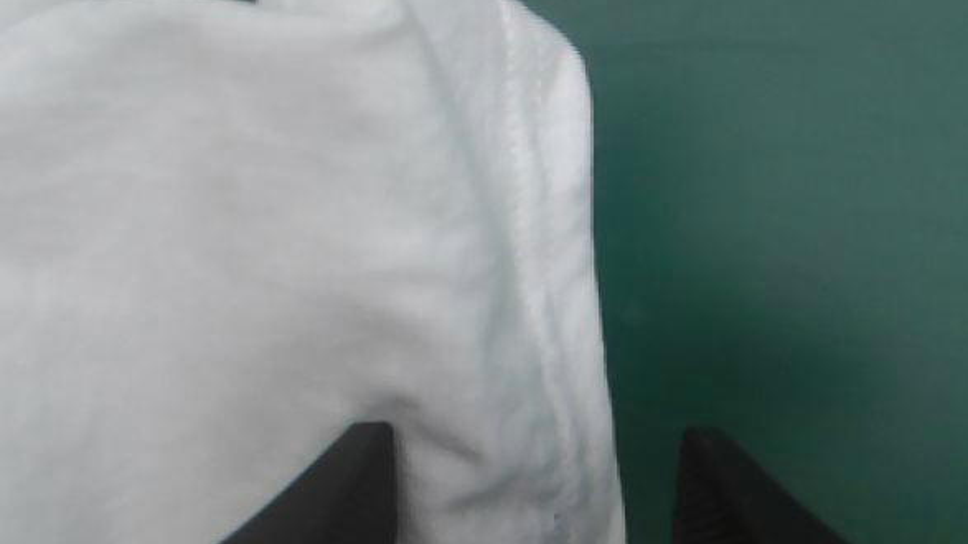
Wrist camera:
Q: The cloth at (294, 213): how do the jaws need to move on all three axes to get there? A rough figure will do.
A: left 36 mm, up 38 mm, forward 15 mm
